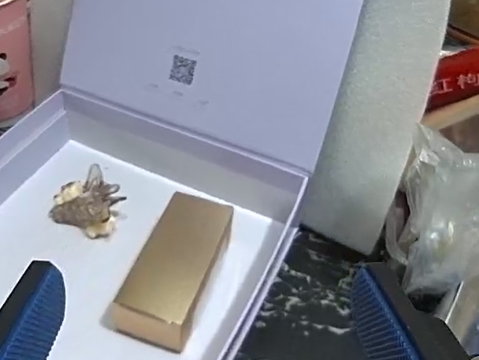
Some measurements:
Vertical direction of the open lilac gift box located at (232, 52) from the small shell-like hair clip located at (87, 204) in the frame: up
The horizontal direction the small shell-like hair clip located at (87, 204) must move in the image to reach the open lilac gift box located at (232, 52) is right.
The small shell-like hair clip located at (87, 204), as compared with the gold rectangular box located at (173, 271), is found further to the left in the image.
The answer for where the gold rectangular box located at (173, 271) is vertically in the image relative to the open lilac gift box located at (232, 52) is down.
